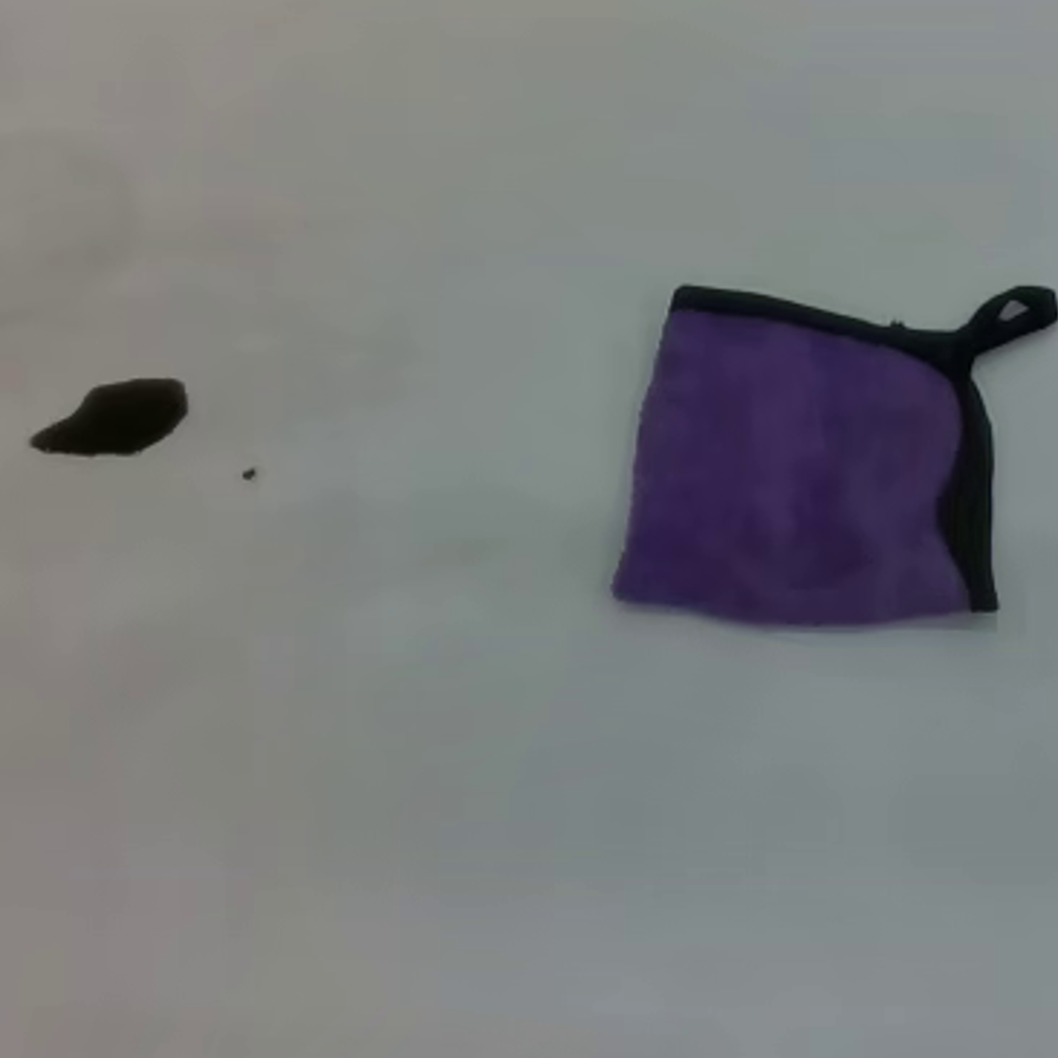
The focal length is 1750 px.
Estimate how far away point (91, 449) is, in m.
0.57
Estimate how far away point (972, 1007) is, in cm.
48.0
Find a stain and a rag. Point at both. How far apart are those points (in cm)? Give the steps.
Stain: at (108, 420), depth ≈ 58.0 cm
Rag: at (805, 461), depth ≈ 56.6 cm
Gap across the image ≈ 22.8 cm
Depth gap = 58.0 - 56.6 = 1.4 cm
Distance = √(gap across the image² + depth gap²) = √(22.8² + 1.4²) = 22.8 cm
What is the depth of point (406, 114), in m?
0.65
